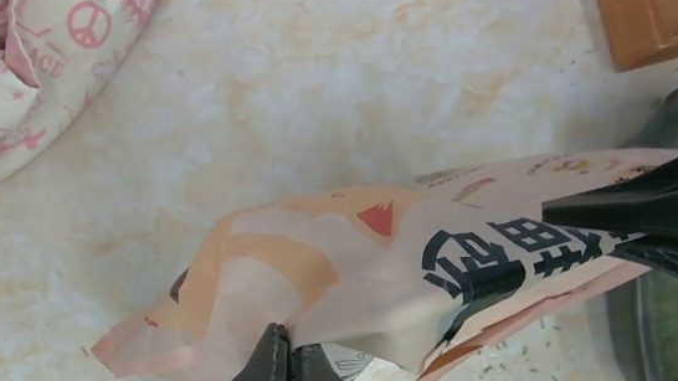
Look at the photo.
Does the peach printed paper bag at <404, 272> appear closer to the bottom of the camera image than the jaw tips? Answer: Nope.
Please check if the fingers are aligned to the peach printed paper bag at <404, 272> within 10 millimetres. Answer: Nope.
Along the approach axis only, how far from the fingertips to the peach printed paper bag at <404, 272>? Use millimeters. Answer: 12 millimetres.
